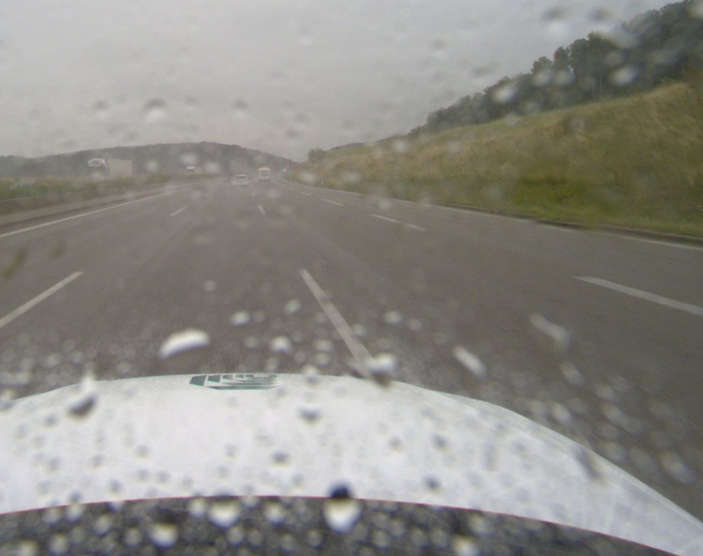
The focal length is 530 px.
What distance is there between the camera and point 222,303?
21.0 ft

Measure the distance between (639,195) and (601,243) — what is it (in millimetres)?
9338

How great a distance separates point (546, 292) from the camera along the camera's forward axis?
7640 mm

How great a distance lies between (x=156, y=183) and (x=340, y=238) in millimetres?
37122

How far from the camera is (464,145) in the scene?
42.4m

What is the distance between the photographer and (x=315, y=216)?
62.3 ft

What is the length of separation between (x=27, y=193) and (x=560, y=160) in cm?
2297

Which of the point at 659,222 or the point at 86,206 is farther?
the point at 86,206

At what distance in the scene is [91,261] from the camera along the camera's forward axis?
9011mm

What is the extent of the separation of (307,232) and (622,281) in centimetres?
748

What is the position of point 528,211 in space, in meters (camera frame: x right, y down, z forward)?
(5.62, -2.32, 19.65)

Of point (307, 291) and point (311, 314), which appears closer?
point (311, 314)

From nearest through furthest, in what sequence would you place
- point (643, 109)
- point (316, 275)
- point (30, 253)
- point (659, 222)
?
point (316, 275)
point (30, 253)
point (659, 222)
point (643, 109)

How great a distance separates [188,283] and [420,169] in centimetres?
3851

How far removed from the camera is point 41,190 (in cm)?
1912

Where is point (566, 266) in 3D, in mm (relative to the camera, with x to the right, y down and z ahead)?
(3147, -261, 9370)

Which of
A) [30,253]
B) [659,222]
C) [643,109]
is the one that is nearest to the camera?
[30,253]

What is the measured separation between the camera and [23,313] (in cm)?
562

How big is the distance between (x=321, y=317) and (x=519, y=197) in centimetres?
2259

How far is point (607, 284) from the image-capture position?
26.9 feet

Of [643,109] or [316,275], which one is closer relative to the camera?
[316,275]

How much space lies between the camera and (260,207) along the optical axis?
23937mm

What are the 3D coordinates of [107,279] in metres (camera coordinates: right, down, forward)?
(-3.62, 0.08, 7.49)
